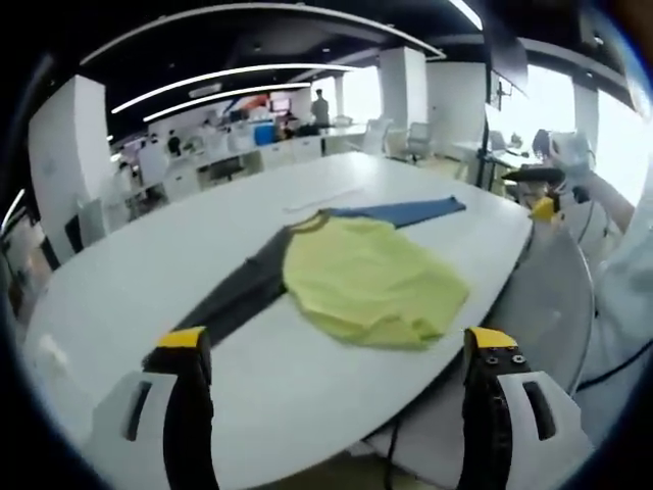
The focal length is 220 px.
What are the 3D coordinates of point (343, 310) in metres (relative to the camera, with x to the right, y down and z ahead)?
(0.013, 0.111, 0.326)

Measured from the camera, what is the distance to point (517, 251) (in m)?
0.408

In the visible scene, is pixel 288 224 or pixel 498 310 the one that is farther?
pixel 288 224

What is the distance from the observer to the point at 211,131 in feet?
15.261

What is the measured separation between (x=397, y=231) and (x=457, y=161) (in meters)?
5.238

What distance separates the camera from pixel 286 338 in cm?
29.2

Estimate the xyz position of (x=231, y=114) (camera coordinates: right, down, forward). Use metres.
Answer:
(-2.832, -3.395, 4.683)

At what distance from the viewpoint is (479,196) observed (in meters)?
0.700

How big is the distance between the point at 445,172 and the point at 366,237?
4.097 meters

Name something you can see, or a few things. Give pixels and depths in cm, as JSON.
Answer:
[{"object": "white table", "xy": [153, 265], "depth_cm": 45.2}, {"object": "thin pale strip", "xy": [327, 199], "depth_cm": 71.9}]

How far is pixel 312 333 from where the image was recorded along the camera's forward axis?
0.299 meters

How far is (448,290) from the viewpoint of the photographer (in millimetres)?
338

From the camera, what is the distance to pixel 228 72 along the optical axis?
3566mm

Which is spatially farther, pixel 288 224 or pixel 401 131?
pixel 401 131

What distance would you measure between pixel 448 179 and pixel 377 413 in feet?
3.131

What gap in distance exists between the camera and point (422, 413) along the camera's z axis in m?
0.181

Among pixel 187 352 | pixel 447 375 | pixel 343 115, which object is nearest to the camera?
pixel 187 352

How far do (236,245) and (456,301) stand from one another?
0.508 metres
